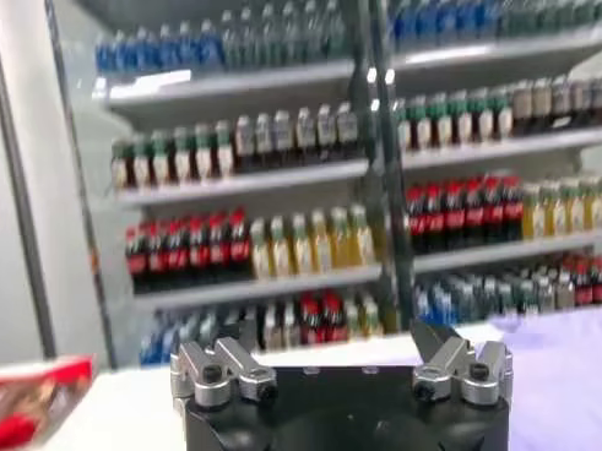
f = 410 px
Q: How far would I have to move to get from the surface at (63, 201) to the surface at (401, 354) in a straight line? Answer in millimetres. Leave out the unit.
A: 1600
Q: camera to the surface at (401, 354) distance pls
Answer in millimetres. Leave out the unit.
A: 422
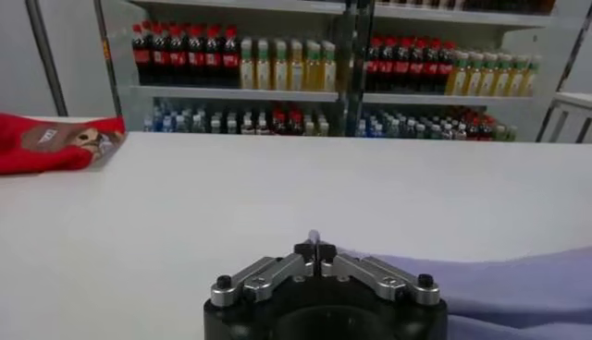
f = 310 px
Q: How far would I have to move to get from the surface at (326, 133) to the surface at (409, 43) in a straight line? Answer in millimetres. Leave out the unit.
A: 546
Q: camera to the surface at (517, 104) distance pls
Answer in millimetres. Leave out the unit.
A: 1495
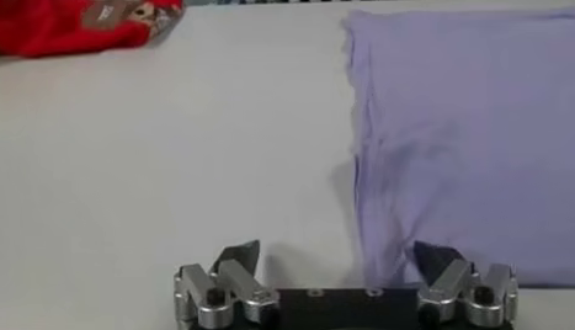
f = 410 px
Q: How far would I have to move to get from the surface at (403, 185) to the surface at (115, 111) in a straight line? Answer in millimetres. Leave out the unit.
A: 288
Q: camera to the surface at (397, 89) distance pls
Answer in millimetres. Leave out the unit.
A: 389
